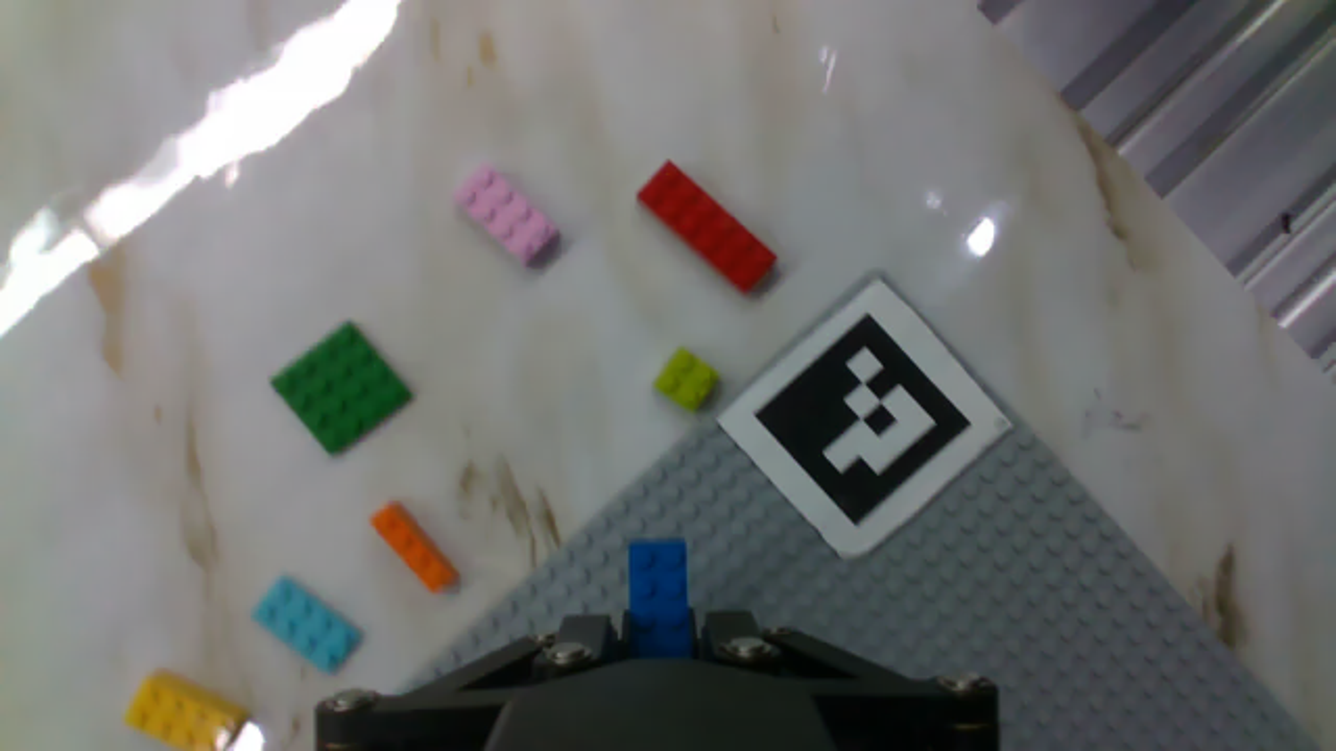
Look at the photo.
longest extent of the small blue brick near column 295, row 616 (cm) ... 3.2
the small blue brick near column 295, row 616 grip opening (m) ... 0.017
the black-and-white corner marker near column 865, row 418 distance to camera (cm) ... 30.7
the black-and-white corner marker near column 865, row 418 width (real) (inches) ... 2.8
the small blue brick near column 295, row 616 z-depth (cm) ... 30.0
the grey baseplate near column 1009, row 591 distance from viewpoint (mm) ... 311
